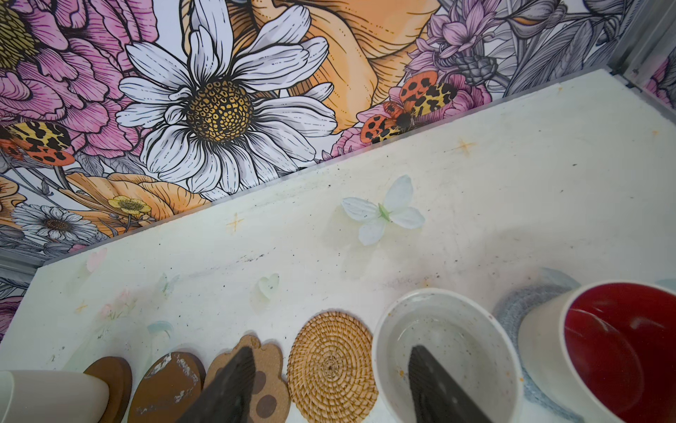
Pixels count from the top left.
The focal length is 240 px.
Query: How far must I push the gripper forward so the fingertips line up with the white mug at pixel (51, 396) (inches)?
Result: about 3.8in
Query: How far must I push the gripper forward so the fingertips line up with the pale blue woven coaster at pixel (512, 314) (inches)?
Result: about 4.2in
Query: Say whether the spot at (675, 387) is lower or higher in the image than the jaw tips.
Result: lower
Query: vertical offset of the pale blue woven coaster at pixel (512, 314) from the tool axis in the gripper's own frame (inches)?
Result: 3.6in down
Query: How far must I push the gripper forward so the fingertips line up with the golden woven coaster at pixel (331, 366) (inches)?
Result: about 4.2in
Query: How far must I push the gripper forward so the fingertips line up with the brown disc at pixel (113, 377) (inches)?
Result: about 5.9in
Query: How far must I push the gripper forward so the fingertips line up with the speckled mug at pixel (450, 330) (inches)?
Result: about 4.0in
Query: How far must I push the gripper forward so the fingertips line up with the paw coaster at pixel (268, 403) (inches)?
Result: about 3.5in
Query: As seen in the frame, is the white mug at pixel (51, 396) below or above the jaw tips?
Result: below
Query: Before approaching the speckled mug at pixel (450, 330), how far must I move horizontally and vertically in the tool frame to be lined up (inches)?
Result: 4.7in right, then 4.1in down
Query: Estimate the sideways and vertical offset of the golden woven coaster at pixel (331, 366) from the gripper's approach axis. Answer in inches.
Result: 0.1in right, then 6.4in down
